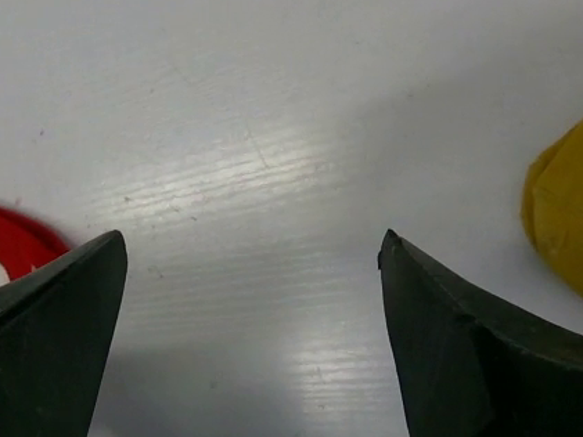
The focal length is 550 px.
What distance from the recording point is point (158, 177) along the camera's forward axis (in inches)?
10.64

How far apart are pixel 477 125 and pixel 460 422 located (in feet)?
0.514

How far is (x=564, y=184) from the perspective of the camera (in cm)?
20.4

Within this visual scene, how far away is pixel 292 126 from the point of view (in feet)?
0.811

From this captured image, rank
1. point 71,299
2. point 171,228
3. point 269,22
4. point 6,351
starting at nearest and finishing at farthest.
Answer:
point 6,351, point 71,299, point 269,22, point 171,228

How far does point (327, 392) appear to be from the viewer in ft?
0.810

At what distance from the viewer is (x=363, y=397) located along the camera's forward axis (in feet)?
0.793

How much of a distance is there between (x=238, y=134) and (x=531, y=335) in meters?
0.192

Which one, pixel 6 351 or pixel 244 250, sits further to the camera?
pixel 244 250

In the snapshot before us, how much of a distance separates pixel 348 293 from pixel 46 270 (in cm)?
15.1

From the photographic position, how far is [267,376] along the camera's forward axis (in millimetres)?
256

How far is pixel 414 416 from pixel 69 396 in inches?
2.86

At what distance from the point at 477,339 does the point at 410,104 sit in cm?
16.3

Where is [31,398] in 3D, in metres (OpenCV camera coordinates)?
(-0.045, 0.031, 0.095)

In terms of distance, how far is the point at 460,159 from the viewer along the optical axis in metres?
0.225

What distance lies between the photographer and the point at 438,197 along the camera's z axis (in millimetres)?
228

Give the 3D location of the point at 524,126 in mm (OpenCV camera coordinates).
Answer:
(92, -37, 217)

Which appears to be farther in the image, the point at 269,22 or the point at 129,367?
the point at 129,367

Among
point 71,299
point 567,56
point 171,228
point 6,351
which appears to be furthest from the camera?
point 171,228

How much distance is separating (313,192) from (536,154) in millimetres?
92

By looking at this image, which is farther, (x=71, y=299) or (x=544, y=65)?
(x=544, y=65)

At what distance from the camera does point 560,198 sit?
8.08 inches

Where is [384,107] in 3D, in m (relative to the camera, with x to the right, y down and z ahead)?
(0.040, -0.048, 0.234)
